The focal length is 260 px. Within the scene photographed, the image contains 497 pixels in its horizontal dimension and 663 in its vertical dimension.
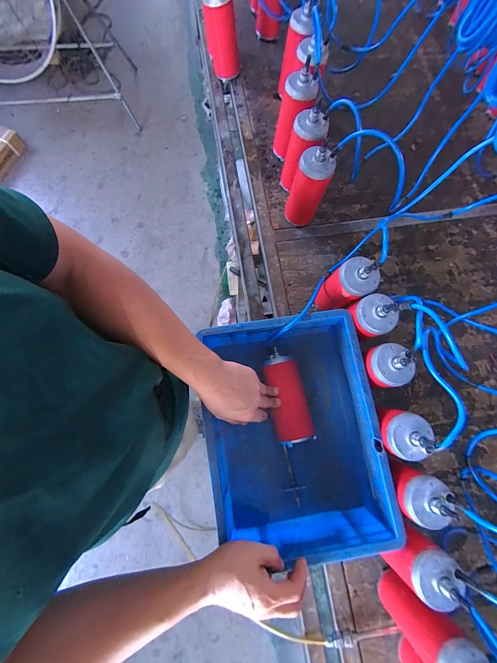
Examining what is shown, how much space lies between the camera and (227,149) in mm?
733

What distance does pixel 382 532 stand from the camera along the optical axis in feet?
1.44

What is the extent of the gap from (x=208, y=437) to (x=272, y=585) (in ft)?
0.70

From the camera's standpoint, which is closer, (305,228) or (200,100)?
(305,228)

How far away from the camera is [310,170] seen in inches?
21.05

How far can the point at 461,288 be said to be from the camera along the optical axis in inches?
26.29

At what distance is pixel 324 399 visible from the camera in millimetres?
578

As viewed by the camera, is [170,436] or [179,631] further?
[179,631]

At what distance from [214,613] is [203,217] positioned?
1.94 meters

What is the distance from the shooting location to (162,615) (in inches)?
12.64

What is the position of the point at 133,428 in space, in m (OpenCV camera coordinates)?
(-0.132, 0.111, 0.299)

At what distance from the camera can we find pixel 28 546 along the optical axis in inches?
7.01

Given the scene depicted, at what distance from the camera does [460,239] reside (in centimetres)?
70.4

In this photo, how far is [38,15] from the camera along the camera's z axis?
1320 mm

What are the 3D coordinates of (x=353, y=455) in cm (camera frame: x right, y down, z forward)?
(21.3, 25.2, 53.0)

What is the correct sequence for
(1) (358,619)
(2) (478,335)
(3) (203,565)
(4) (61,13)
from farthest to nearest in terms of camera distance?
1. (4) (61,13)
2. (2) (478,335)
3. (1) (358,619)
4. (3) (203,565)

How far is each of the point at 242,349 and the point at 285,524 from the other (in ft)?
1.16

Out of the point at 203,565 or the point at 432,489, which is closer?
the point at 203,565

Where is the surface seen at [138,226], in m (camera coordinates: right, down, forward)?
(-0.623, -0.591, 1.477)

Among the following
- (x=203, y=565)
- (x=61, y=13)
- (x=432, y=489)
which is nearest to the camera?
(x=203, y=565)

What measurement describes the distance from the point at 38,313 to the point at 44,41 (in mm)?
2264

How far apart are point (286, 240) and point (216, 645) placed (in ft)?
5.27

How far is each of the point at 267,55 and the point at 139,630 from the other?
1347mm
